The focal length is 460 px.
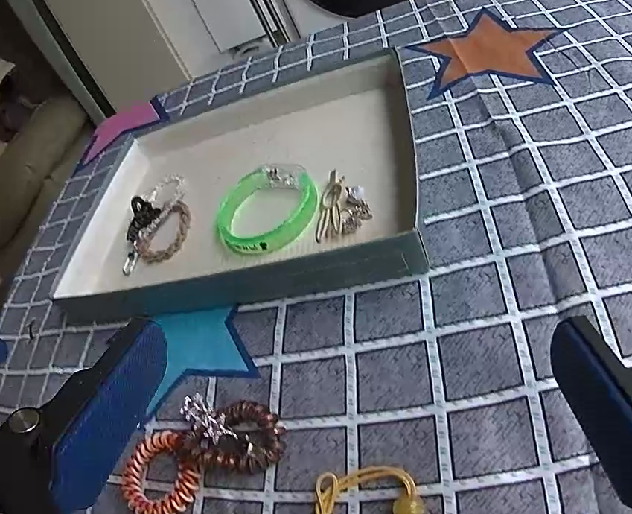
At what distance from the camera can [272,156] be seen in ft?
1.25

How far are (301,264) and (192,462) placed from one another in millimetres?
128

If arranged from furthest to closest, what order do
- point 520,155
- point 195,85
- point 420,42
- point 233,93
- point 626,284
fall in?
point 195,85
point 233,93
point 420,42
point 520,155
point 626,284

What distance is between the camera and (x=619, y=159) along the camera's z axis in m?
0.24

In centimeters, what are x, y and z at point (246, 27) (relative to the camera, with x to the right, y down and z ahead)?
(-23.1, -71.0, 130.3)

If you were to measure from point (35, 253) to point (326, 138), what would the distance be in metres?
0.36

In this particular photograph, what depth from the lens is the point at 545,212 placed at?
0.783 feet

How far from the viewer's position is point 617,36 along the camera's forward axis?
0.31 meters

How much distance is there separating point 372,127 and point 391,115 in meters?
0.02

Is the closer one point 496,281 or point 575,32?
point 496,281

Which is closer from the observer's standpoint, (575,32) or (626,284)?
(626,284)

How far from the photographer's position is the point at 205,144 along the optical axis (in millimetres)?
439

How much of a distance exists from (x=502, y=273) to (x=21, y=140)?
1.22m

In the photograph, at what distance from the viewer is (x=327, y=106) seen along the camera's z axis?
0.39 metres

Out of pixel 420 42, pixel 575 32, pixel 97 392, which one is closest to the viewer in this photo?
pixel 97 392

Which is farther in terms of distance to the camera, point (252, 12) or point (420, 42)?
point (252, 12)

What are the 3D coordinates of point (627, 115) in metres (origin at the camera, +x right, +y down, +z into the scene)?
(0.215, -0.091, 0.251)

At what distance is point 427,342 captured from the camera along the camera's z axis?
224 mm

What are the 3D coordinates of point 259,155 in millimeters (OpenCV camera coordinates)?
(-50, -87, 388)

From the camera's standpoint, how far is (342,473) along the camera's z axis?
0.20 m

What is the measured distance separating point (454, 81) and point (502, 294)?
207 mm

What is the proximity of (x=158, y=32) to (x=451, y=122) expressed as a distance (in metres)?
0.97

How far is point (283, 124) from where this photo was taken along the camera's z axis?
0.41 meters
